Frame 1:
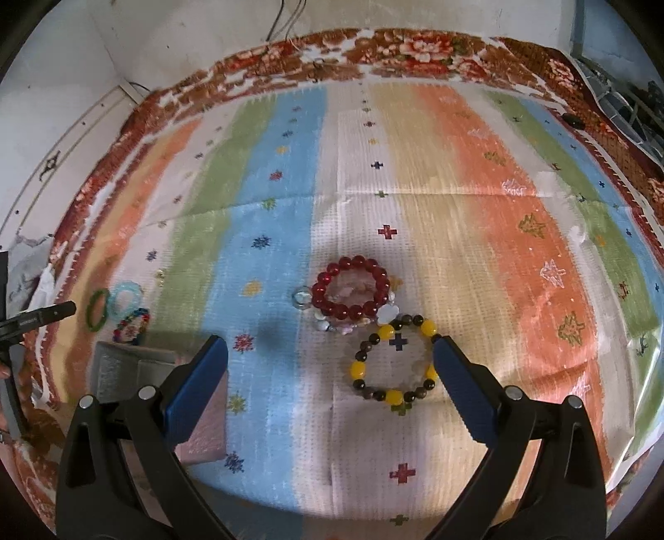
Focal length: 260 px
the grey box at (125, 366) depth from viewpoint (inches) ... 8.2
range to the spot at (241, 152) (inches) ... 16.1
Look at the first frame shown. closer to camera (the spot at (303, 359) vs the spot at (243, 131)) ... spot at (303, 359)
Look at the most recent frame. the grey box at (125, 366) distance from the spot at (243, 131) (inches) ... 18.7
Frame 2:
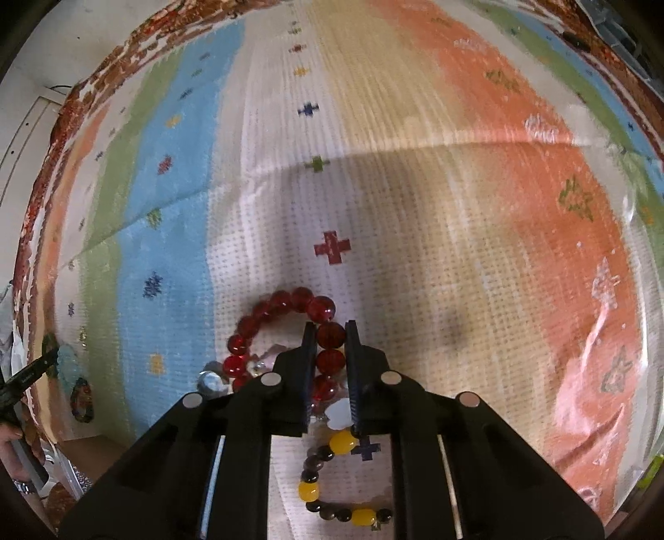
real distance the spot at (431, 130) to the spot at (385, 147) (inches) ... 1.5
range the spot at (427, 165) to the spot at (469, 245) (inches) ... 2.3
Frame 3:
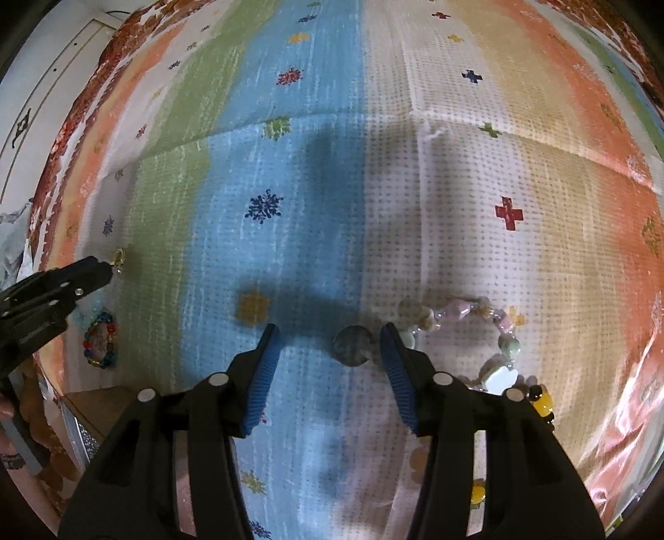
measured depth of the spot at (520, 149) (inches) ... 4.7
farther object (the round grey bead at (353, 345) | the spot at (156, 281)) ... spot at (156, 281)
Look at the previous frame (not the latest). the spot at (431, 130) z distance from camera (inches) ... 6.0
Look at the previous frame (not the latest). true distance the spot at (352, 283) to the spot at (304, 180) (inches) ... 2.9
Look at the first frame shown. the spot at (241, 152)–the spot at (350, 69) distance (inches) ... 18.1
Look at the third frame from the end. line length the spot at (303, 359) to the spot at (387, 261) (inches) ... 5.0
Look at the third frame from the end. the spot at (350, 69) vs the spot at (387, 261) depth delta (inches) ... 12.6
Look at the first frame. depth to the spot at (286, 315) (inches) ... 9.5
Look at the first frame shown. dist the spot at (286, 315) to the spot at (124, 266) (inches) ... 12.6
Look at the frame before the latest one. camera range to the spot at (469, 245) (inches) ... 5.3
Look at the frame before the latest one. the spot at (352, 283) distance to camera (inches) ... 5.5
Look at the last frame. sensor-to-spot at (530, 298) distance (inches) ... 4.3
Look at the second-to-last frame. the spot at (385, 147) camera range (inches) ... 6.1
